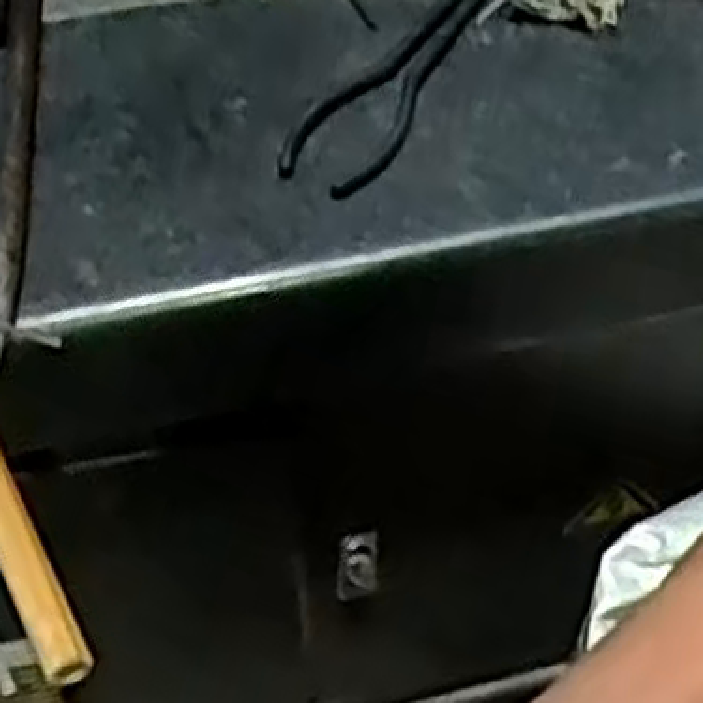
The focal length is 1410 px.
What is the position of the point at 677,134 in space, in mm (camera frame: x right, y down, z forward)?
(171, -114, 727)

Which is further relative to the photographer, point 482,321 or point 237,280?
point 482,321

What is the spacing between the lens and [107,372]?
0.690 m

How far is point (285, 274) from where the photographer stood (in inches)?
26.19

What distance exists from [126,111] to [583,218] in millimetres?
246

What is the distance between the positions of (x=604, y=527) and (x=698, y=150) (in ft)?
1.334

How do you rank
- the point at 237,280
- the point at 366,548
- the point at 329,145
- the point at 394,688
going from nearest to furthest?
the point at 237,280 < the point at 329,145 < the point at 366,548 < the point at 394,688

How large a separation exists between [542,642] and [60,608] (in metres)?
0.722

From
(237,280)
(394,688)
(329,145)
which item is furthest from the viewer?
(394,688)

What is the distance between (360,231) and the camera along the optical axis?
69.2cm

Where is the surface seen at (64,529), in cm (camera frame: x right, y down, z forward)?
(-17.0, 10.5, 85.8)

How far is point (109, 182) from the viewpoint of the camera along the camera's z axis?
71.1 centimetres

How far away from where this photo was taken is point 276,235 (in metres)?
0.689

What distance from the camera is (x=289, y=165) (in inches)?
28.14

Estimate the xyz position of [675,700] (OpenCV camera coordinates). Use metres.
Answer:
(0.082, 0.088, 0.358)

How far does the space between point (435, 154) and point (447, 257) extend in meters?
0.065

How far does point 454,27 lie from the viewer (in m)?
0.772

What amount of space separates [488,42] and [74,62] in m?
0.226

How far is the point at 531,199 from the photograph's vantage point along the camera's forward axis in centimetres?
70.6

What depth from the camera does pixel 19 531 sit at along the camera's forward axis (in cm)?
55.8

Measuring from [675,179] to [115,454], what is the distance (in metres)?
0.338

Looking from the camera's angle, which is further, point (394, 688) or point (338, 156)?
point (394, 688)
